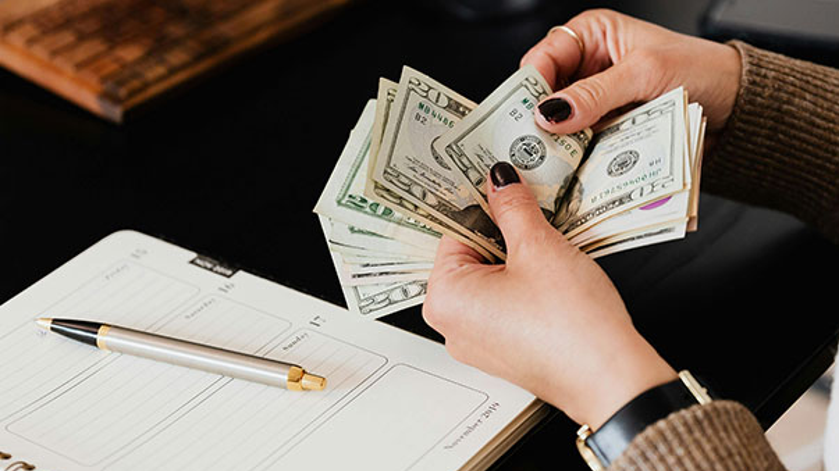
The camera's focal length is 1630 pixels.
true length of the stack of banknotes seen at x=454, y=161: 6.6 inches
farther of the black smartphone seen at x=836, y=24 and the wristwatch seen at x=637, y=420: the black smartphone
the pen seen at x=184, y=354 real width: 0.4 inches
